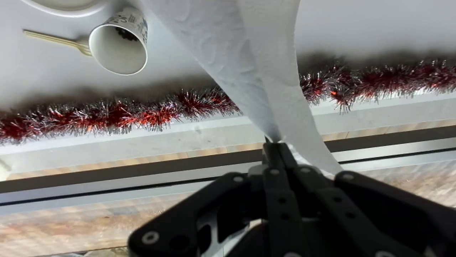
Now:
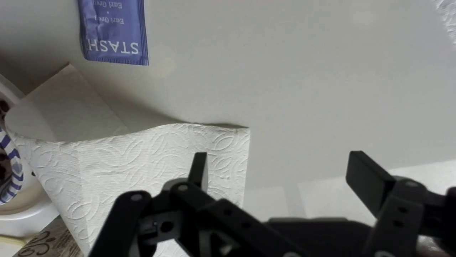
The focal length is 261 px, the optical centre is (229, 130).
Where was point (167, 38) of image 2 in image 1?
out of view
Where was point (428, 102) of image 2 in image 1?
out of view
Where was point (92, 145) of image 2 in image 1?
out of view
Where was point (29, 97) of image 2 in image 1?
out of view
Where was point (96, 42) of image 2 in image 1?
out of view
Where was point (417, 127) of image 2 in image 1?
out of view
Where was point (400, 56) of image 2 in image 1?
out of view
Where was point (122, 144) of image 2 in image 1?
out of view
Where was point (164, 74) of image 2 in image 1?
out of view
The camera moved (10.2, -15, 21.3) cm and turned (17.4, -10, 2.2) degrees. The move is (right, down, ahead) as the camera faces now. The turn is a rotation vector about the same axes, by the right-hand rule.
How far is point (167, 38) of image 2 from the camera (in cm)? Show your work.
In image 1: out of view, so can't triangulate
Depth by eye ≈ 24.7 cm
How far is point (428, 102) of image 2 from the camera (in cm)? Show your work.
In image 1: out of view, so can't triangulate
Depth by eye ≈ 26.1 cm
